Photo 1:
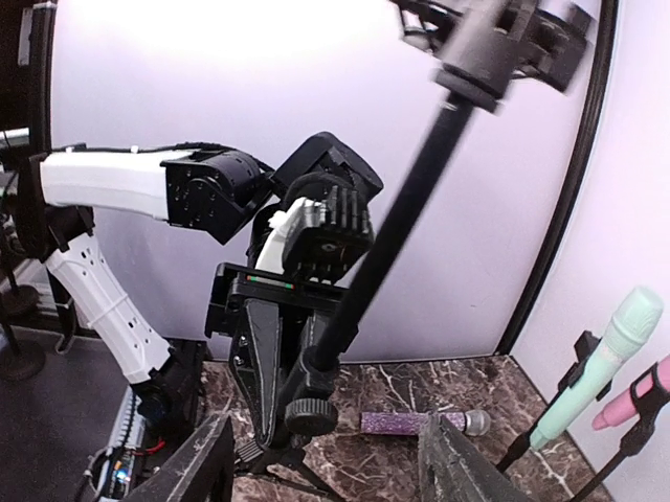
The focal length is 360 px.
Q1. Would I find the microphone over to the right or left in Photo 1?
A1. right

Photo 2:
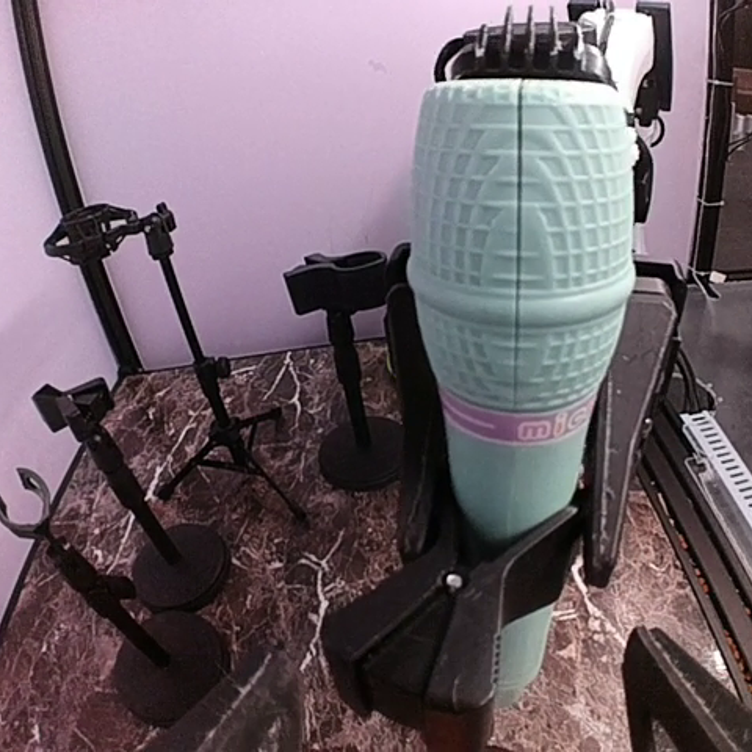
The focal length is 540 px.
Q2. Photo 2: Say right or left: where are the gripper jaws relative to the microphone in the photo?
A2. left

